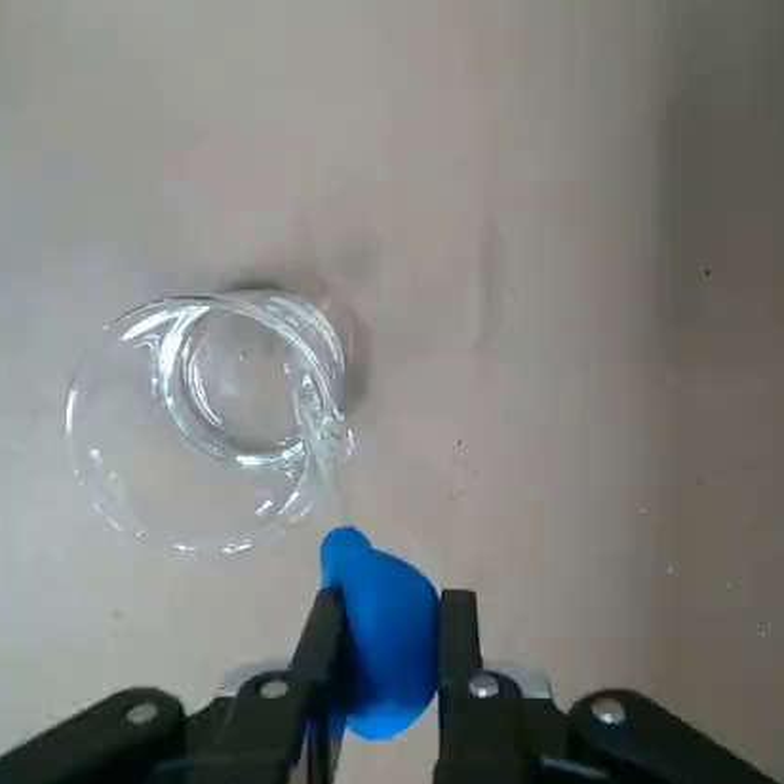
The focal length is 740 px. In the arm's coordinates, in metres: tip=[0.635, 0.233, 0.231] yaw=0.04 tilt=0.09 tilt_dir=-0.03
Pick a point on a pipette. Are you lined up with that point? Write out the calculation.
Pipette: pixel (377, 638)
Where the gripper would land: (399, 624)
Offset right in the picture ≈ -0.005 m
Offset up in the picture ≈ 0.006 m
Picture right, in the arm's axes = (cos(yaw), sin(yaw)) = (cos(0.04), sin(0.04)) = (0.999, 0.040)
Picture up, in the arm's axes = (-sin(yaw), cos(yaw)) = (-0.040, 0.999)
Move = offset right * picture right + offset up * picture up = -0.005 * (0.999, 0.040) + 0.006 * (-0.040, 0.999) = (-0.005, 0.006) m
Target = tip + move = (0.635, 0.233) + (-0.005, 0.006) = (0.630, 0.239) m
Length of the move = sqrt((-0.005)^2 + 0.006^2) = 0.008 m
Lined up (within 0.02 m)? 0.008 < 0.02, so yes
